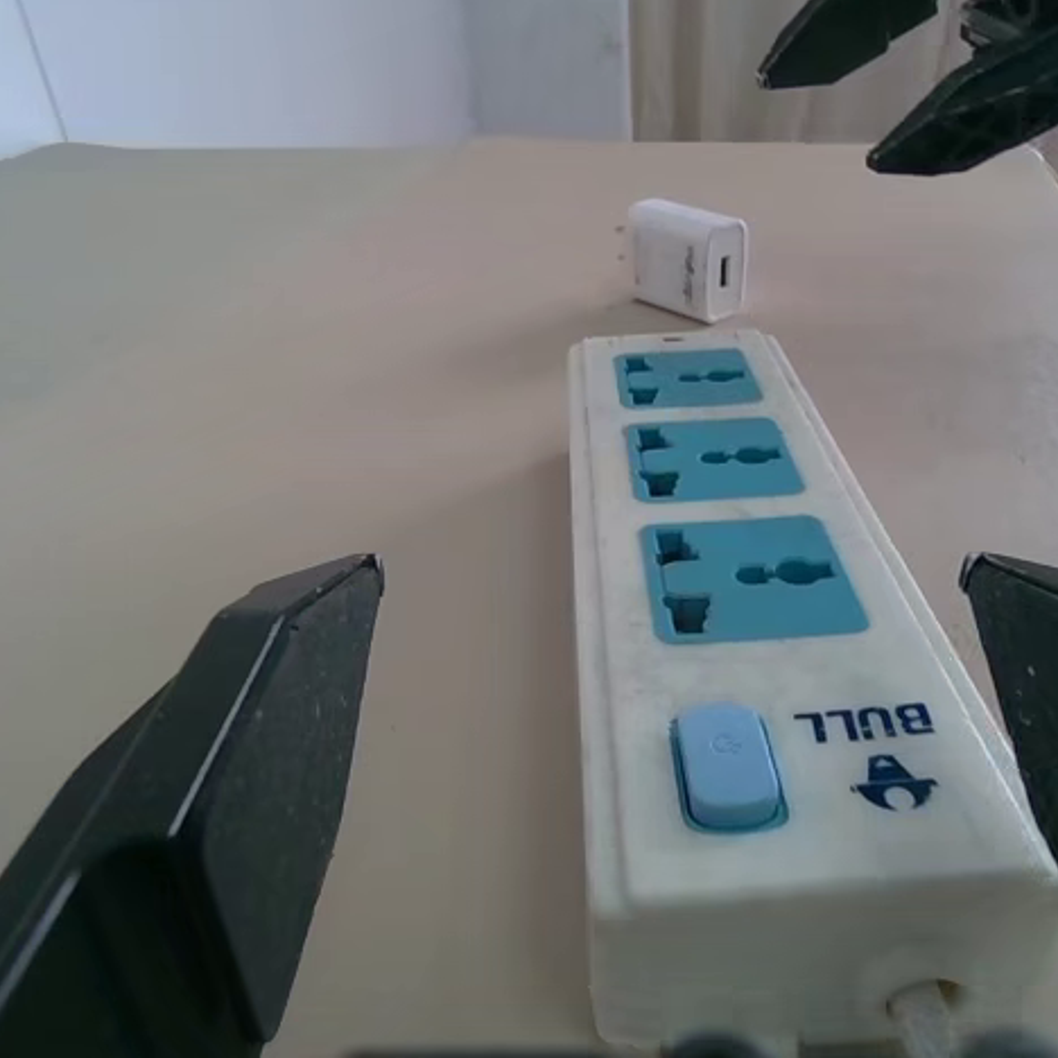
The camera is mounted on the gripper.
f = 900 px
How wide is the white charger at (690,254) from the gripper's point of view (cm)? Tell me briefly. The white charger at (690,254) is approximately 4.4 cm in width.
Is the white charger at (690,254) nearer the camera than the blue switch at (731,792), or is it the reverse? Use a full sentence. Out of the white charger at (690,254) and the blue switch at (731,792), closest to the camera is the blue switch.
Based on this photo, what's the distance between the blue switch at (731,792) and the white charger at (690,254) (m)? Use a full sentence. A string stretched from the blue switch at (731,792) to the white charger at (690,254) would measure 0.260 m.
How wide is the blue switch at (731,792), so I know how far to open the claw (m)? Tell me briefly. In reality, the blue switch at (731,792) is 0.012 m wide.
